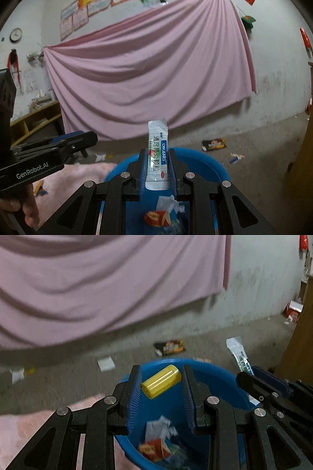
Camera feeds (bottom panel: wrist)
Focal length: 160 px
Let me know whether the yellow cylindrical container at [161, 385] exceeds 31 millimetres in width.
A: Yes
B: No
B: No
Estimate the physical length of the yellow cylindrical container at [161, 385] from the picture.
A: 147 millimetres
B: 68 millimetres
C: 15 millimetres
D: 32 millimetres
D: 32 millimetres
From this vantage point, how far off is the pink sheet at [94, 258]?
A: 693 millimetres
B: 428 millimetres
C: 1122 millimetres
A: 693 millimetres
